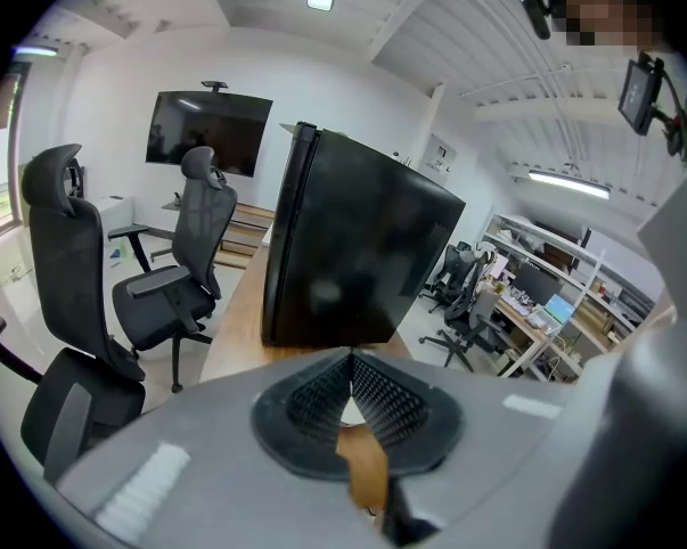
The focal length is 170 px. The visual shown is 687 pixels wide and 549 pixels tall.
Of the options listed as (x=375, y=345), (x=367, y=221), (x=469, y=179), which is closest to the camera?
(x=367, y=221)

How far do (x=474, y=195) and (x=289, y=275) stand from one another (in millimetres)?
3006

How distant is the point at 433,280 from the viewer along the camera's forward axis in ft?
8.176

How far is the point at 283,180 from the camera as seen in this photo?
0.242 meters

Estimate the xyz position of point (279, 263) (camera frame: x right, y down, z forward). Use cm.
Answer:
(-11.7, -1.9, 30.4)

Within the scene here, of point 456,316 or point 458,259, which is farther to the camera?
point 458,259

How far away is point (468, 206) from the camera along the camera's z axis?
7.096ft

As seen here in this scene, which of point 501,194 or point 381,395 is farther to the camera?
point 501,194

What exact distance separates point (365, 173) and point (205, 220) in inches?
30.52

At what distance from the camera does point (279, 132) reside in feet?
4.524

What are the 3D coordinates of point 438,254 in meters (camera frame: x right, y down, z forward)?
(0.228, -0.047, 0.380)

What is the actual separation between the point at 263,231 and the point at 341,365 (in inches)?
77.86

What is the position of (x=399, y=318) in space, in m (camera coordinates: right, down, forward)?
(0.159, 0.127, 0.472)

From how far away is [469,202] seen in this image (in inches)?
83.63

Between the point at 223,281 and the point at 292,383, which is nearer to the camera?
the point at 292,383

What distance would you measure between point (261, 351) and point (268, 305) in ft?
0.463

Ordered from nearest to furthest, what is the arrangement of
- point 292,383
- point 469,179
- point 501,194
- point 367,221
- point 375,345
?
point 292,383
point 367,221
point 375,345
point 469,179
point 501,194

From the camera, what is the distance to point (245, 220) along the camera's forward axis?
167.9cm

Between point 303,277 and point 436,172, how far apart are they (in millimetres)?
2271

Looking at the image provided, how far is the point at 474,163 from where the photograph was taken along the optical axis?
1.803 m

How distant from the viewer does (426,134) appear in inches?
59.69

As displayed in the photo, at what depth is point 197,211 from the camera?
2.063 ft

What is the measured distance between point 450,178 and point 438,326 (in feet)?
6.463
